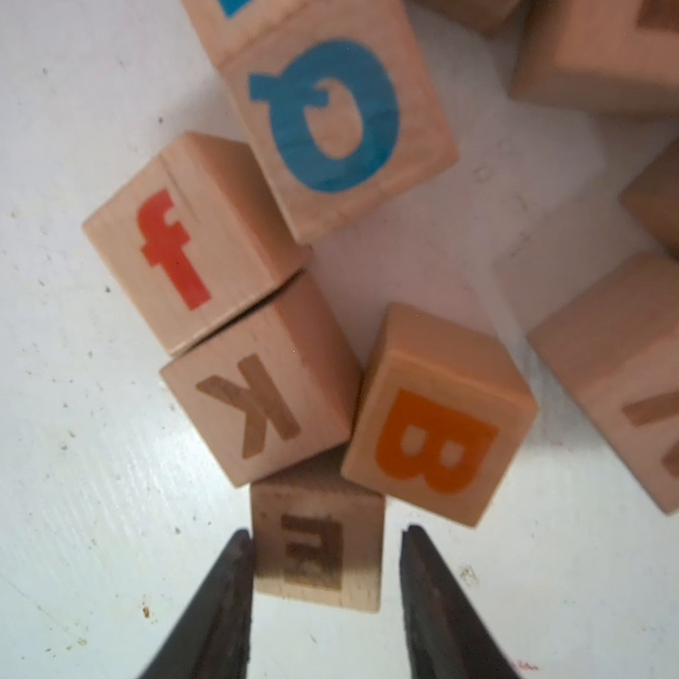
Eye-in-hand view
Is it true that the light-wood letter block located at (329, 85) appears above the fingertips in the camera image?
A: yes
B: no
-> A
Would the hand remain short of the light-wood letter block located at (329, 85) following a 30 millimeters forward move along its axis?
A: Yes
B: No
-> B
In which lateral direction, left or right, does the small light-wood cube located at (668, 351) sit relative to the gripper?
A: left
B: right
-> B
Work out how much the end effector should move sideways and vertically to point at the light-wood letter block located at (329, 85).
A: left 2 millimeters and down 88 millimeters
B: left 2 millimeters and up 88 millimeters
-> B
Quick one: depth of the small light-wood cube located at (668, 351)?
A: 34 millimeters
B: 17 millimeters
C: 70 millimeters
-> C
